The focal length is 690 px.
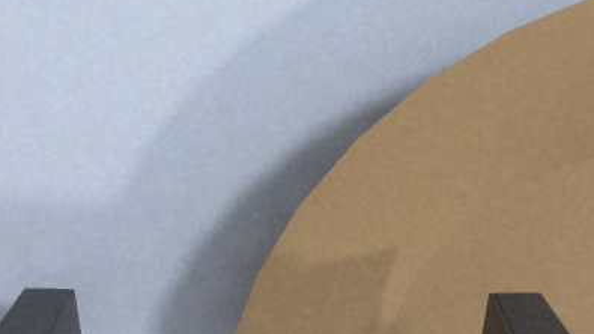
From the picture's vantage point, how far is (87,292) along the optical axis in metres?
0.149

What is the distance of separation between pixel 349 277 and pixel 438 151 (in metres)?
0.032

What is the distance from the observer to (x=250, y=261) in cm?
15.3

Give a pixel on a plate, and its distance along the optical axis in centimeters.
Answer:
(515, 199), 15.4 centimeters

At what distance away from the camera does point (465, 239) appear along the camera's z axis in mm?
156

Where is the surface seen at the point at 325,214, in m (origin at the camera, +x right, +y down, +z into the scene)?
(0.005, 0.009, 0.131)

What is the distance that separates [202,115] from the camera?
139mm

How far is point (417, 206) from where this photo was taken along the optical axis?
0.143m

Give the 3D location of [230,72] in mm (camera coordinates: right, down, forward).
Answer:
(-13, -19, 136)

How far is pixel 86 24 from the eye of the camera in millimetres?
128

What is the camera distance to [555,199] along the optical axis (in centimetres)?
15.6

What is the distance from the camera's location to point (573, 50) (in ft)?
0.422
